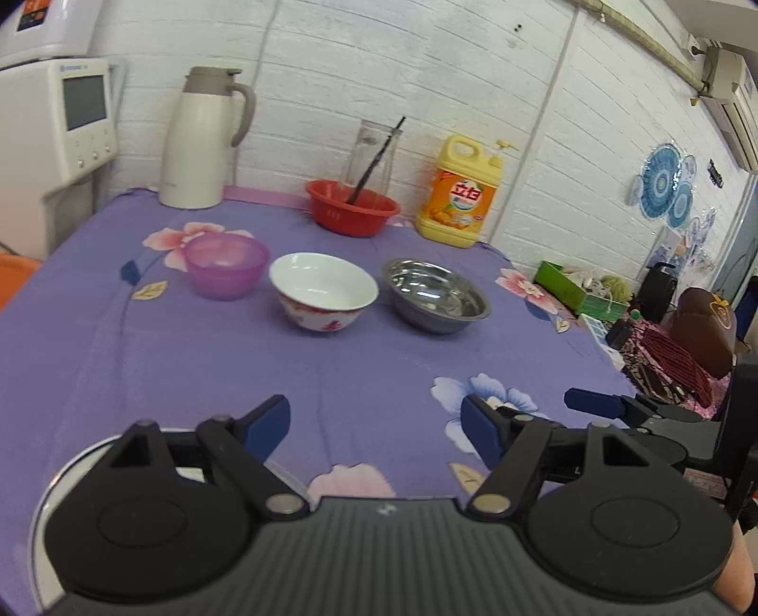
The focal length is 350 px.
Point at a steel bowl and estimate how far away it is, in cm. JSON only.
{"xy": [435, 294], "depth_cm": 46.8}
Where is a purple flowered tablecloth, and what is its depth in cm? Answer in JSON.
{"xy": [141, 370], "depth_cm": 23.5}
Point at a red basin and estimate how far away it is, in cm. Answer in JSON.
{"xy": [355, 210], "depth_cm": 56.0}
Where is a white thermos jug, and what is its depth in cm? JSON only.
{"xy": [202, 141], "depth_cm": 47.5}
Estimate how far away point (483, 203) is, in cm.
71.5
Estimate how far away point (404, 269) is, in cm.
46.5
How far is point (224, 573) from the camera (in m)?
0.038
